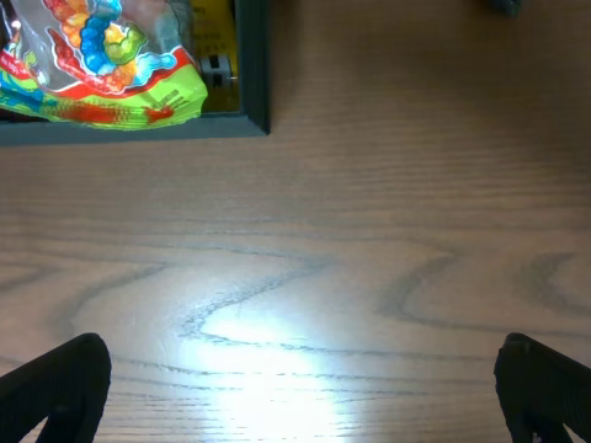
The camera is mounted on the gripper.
### Give me the depth of the spot at (299, 357). In millimetres, please. A rough figure will do. Leave out the unit.
279

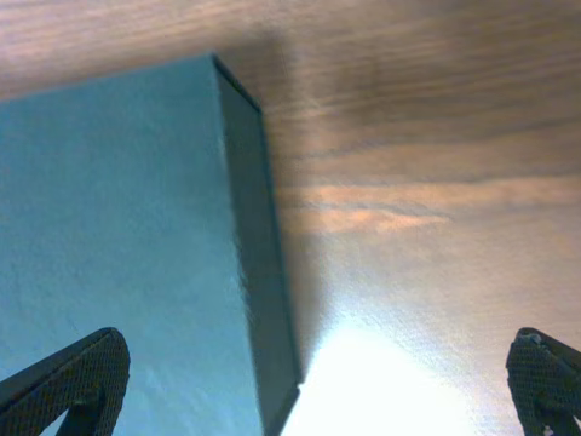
### Give me the depth of the spot at (277, 175). In millimetres, please. A rough figure will do. Leave out the unit.
256

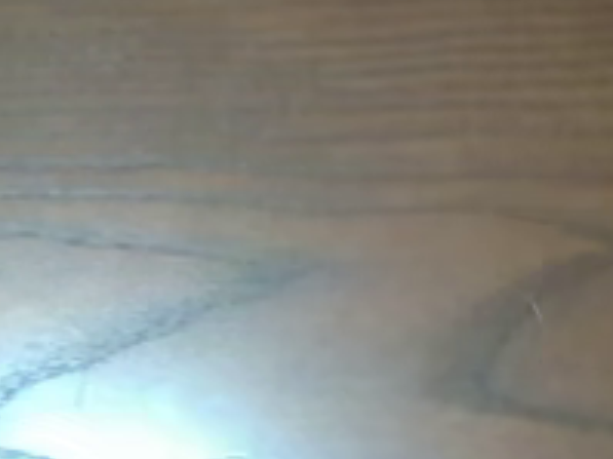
### Give me the depth of the spot at (63, 417). In millimetres, please. A rough figure will do. Leave out the unit.
283

